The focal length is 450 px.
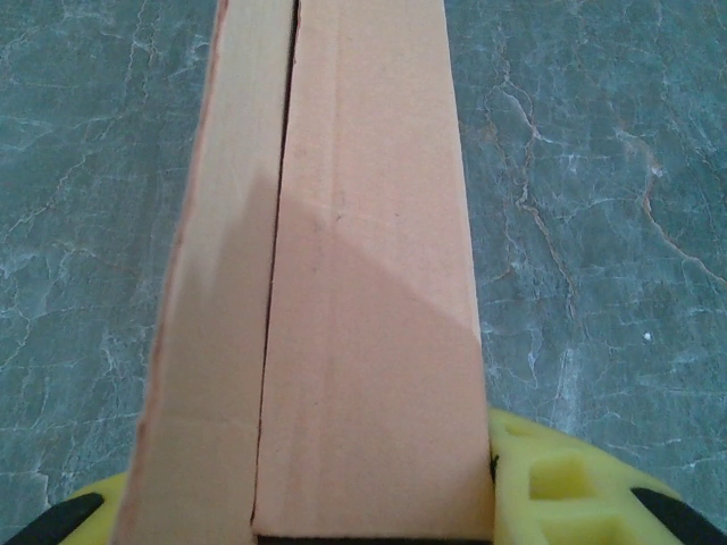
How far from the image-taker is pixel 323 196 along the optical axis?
0.084 meters

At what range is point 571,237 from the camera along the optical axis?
212 mm

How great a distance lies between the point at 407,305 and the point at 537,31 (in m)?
0.272

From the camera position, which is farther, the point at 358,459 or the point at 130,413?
the point at 130,413

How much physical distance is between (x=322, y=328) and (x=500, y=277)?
144mm

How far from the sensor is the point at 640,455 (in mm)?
173

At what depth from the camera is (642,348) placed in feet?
0.629

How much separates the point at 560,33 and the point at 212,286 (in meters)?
0.296

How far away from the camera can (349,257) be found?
0.261 feet

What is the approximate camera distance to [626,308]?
0.652 feet

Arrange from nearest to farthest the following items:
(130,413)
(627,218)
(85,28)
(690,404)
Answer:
(130,413), (690,404), (627,218), (85,28)

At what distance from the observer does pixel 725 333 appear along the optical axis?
0.649ft

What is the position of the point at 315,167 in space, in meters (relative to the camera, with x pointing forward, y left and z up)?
(0.086, 0.008, 0.020)

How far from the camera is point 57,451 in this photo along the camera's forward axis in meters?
0.155

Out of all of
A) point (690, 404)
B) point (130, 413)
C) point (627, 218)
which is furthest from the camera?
point (627, 218)

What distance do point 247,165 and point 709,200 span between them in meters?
0.251

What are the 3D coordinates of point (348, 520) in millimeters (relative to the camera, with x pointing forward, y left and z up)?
(63, 1, -35)

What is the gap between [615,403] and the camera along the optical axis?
18.1 cm

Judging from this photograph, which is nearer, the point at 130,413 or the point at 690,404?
the point at 130,413

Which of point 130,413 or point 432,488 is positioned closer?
point 432,488

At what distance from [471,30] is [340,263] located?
25.1 cm

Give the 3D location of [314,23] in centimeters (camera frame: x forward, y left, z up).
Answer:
(10.3, 1.0, 5.8)

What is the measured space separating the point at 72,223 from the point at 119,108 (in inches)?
2.64
